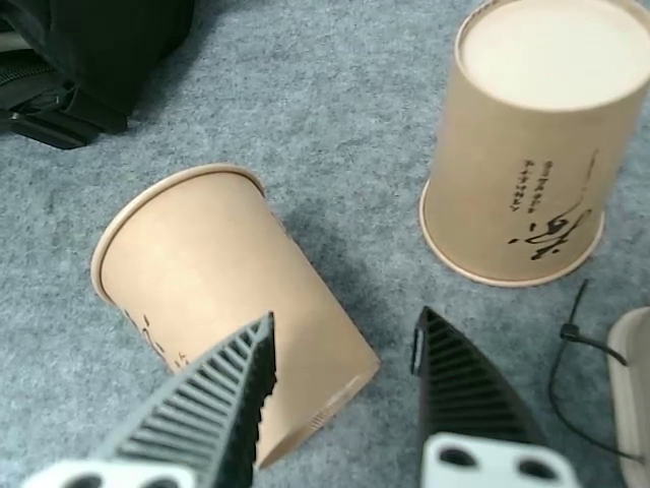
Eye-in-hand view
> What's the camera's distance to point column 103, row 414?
21.2 cm.
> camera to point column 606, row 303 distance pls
19.0 cm.
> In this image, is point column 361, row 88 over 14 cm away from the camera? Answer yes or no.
Yes.
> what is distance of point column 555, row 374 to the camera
18.4 cm.
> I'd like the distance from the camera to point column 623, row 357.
17.4 cm.
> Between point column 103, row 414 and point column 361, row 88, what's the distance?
22.0 cm.
